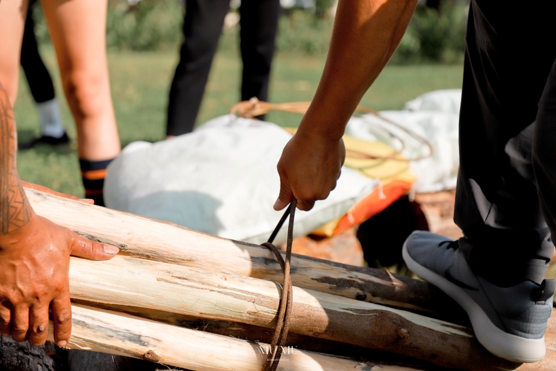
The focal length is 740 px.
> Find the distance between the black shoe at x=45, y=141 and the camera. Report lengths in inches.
It's roughly 109.2 inches from the lens.
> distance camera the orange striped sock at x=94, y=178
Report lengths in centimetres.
It's about 190.3 centimetres away.
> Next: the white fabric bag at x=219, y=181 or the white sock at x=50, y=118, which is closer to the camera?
The white fabric bag is closest.
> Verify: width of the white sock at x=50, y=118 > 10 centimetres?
no
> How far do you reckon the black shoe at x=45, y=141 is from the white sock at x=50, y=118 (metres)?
It's about 0.088 metres.
